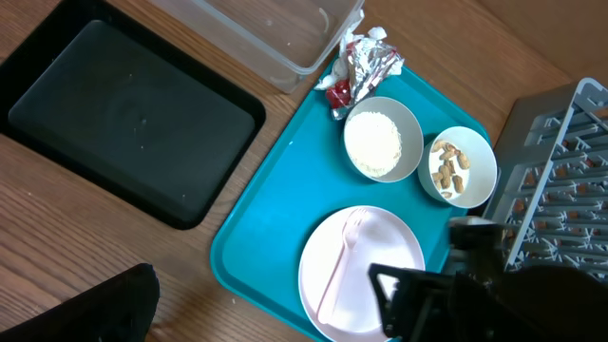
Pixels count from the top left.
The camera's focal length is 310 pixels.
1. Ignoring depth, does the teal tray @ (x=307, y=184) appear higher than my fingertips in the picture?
Yes.
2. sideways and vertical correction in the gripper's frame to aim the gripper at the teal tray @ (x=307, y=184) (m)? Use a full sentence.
Aligning the claw with the teal tray @ (x=307, y=184) in the gripper's frame takes 0.003 meters right and 0.135 meters down.
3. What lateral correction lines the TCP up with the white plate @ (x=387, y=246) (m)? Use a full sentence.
Laterally, the white plate @ (x=387, y=246) lies away from the gripper tips by 0.118 meters right.
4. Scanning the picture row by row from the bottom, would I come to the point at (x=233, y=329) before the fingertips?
Yes.
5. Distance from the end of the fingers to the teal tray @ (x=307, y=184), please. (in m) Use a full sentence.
The separation between the fingertips and the teal tray @ (x=307, y=184) measures 0.339 meters.
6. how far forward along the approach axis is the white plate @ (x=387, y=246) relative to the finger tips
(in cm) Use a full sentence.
The axial distance from the jaws to the white plate @ (x=387, y=246) is 27.9 centimeters.
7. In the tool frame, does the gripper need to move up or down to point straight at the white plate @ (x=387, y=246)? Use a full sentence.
In the tool frame, pointing straight at the white plate @ (x=387, y=246) requires the gripper to move down.
